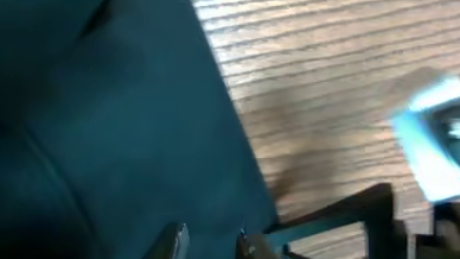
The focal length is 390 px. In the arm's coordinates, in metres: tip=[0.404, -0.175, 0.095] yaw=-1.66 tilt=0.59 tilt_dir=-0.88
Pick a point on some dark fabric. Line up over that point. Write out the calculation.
Dark fabric: at (12, 95)
Spot straight below the gripper: (123, 166)
Error right in the picture ≈ -0.046 m
Error up in the picture ≈ 0.034 m
Picture right, in the arm's axes = (cos(yaw), sin(yaw)) = (cos(-1.66), sin(-1.66)) = (-0.089, -0.996)
Picture up, in the arm's axes = (-sin(yaw), cos(yaw)) = (0.996, -0.089)
Move = error right * picture right + error up * picture up = -0.046 * (-0.089, -0.996) + 0.034 * (0.996, -0.089) = (0.038, 0.043) m
Target = tip + move = (0.404, -0.175) + (0.038, 0.043) = (0.442, -0.132) m
Length of the move = sqrt(0.038^2 + 0.043^2) = 0.057 m
Lined up to begin with (within 0.02 m)? 0.057 >= 0.02, so no
